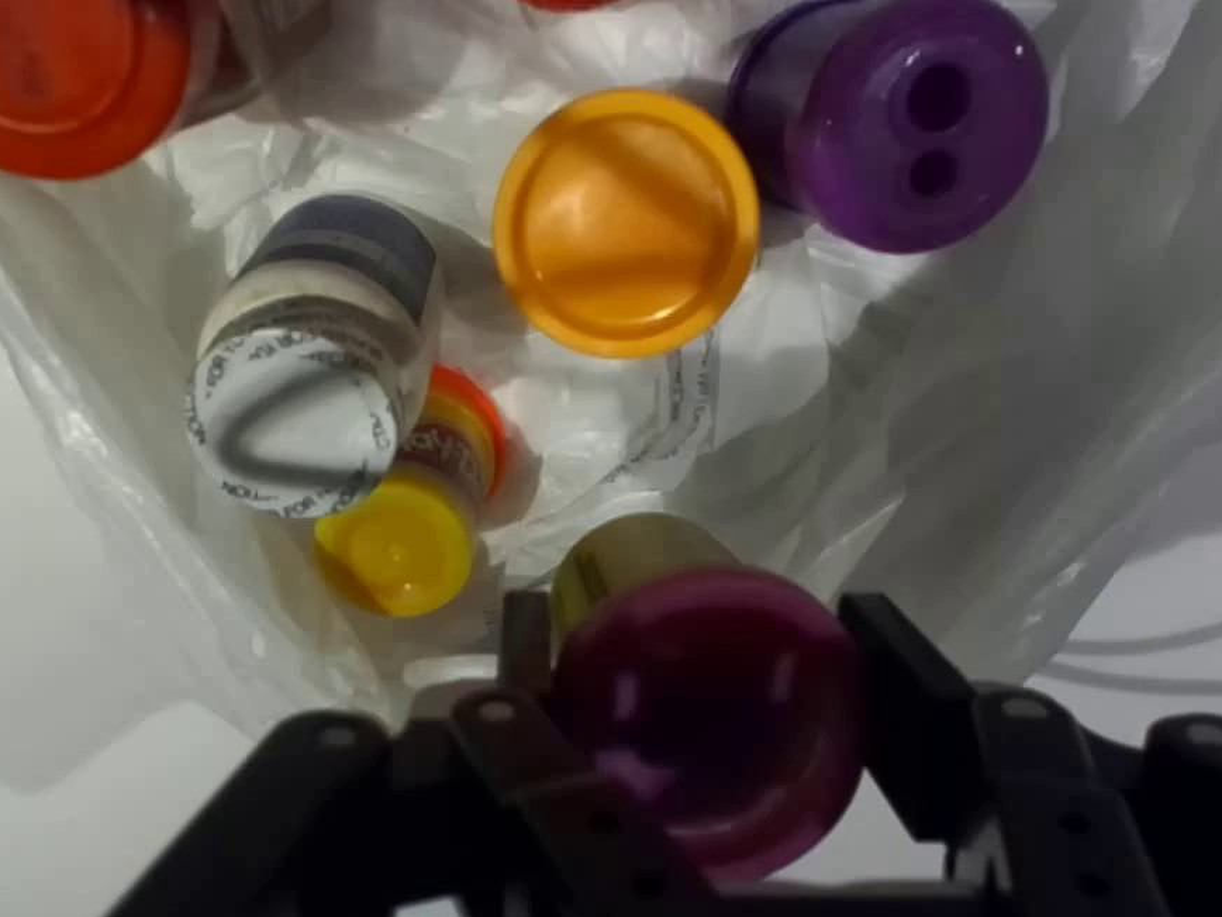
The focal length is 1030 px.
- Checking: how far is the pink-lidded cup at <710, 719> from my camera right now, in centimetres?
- That's 15.4cm.
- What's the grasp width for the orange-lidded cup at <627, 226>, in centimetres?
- About 5.1cm across.
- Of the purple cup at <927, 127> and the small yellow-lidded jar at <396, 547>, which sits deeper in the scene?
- The small yellow-lidded jar lies farther out.
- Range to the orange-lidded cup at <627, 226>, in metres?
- Roughly 0.197m from the viewpoint.
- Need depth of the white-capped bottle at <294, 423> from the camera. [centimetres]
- Estimated at 18.8cm.
